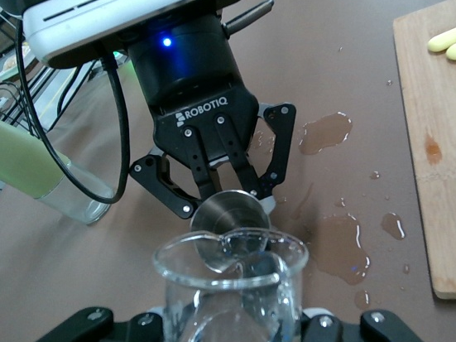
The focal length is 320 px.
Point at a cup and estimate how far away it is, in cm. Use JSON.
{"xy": [232, 320], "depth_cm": 9.8}
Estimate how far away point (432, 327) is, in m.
0.216
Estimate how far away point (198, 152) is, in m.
0.212
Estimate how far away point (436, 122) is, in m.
0.282
